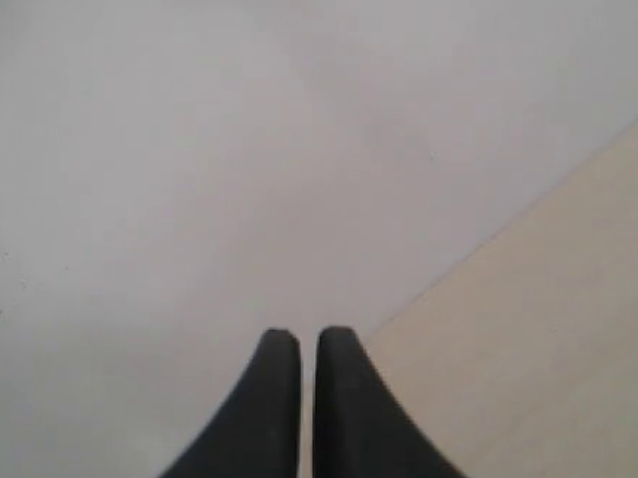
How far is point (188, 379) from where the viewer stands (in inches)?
30.11

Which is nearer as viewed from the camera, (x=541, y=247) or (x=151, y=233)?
(x=541, y=247)

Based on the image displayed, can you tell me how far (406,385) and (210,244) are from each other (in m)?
0.235

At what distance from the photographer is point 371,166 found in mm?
676

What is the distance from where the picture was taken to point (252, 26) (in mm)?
630

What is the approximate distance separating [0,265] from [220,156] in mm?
248

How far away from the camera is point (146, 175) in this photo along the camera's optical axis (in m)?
0.683

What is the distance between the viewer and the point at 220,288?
2.380 feet

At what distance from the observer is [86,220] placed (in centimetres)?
69.9

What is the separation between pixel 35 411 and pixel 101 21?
419 mm

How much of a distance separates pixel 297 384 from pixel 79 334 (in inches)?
27.32

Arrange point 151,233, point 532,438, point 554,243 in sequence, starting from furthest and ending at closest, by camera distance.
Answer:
point 151,233
point 554,243
point 532,438

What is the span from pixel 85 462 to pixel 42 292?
0.672ft

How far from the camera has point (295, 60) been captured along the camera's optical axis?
640mm

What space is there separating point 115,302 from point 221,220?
5.60 inches

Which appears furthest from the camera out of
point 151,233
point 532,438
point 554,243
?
point 151,233

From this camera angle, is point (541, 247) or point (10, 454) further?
point (10, 454)

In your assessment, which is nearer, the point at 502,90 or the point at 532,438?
the point at 532,438

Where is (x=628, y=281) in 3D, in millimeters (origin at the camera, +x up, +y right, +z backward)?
(-28, 209, -493)

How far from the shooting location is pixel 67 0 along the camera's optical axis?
24.57 inches

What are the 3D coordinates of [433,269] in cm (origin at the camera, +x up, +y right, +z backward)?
(-3.0, 11.4, -71.4)

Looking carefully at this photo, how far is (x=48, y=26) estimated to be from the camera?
632mm

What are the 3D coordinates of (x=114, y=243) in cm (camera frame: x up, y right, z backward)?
(-0.4, -20.2, -70.8)
